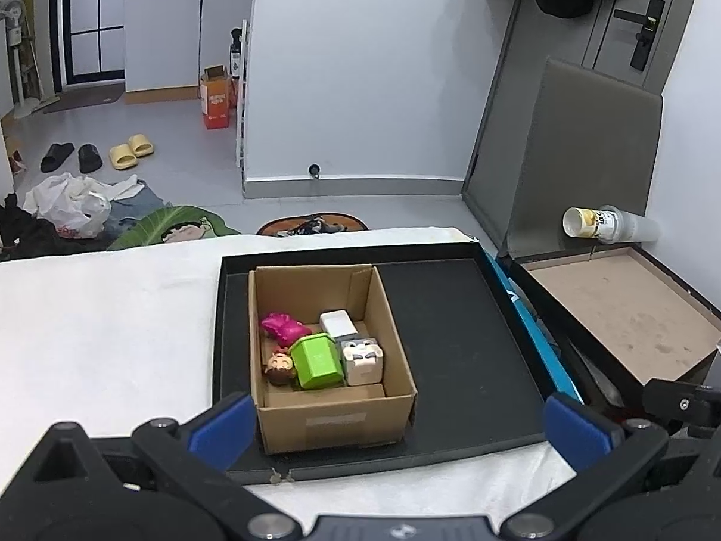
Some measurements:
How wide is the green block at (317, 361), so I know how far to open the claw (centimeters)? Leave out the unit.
5.4
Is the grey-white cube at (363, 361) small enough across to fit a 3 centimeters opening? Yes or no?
no
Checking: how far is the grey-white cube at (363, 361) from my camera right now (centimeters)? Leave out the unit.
50.3
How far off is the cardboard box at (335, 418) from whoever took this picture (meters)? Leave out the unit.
0.411
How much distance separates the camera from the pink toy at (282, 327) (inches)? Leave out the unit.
21.0
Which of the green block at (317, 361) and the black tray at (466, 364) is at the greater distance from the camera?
black tray
